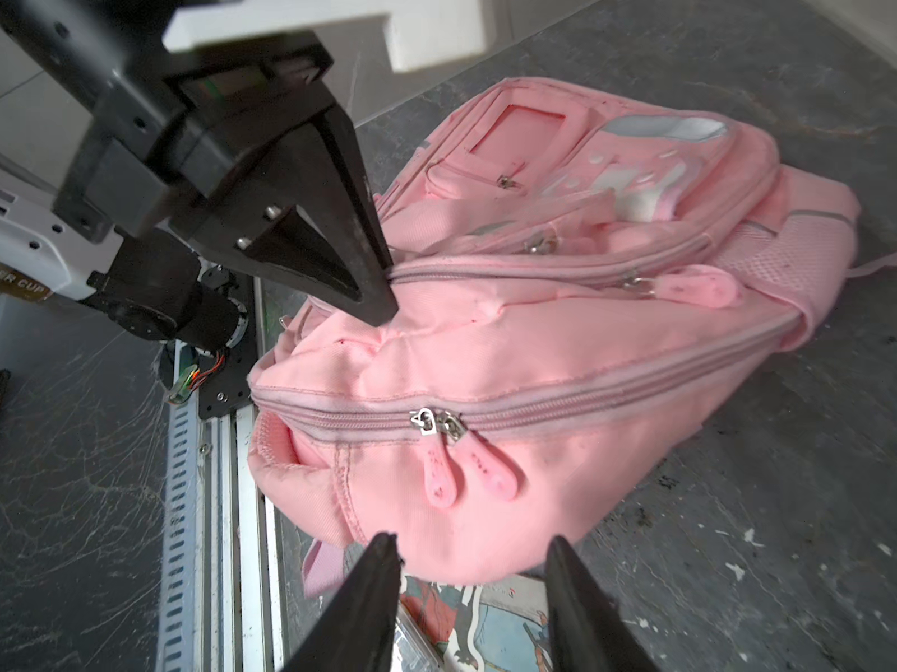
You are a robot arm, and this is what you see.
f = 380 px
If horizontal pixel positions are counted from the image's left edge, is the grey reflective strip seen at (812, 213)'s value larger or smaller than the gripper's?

larger

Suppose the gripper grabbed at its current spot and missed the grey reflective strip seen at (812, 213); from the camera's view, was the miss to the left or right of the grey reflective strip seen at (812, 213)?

left

